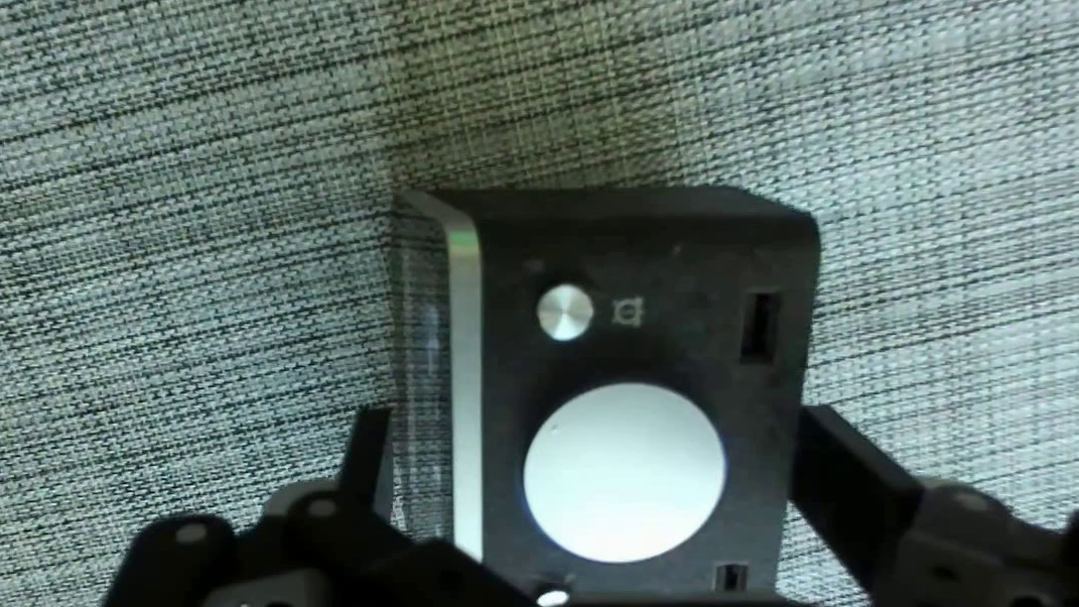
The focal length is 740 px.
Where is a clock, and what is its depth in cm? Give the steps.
Pixel: (641, 363)
Opposite edges: (451, 395), (801, 391)
Size in the image = √((801 - 451)² + (395 - 391)²) = 350 px
Real size ≈ 6.8 cm
Distance = focal length · real size / size in the image = 740 · 6.8 / 350 = 14.4 cm
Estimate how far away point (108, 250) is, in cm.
19.9
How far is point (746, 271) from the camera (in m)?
0.138
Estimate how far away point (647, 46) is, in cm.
18.5
